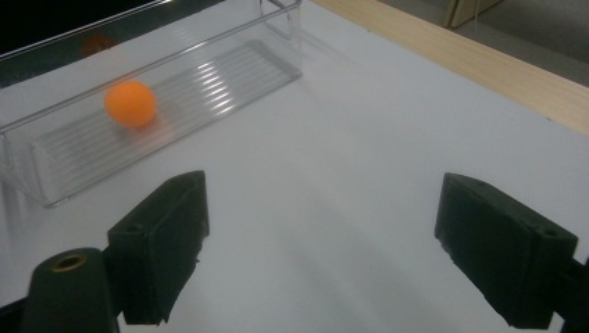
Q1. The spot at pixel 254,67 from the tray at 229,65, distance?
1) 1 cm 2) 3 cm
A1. 2

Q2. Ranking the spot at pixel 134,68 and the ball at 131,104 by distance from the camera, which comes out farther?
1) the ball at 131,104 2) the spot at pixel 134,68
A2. 2

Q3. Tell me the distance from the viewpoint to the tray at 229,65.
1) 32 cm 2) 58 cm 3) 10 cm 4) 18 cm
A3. 1

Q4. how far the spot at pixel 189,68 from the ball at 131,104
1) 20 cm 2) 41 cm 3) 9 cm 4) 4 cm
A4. 3

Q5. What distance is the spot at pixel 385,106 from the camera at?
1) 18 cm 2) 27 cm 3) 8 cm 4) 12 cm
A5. 2

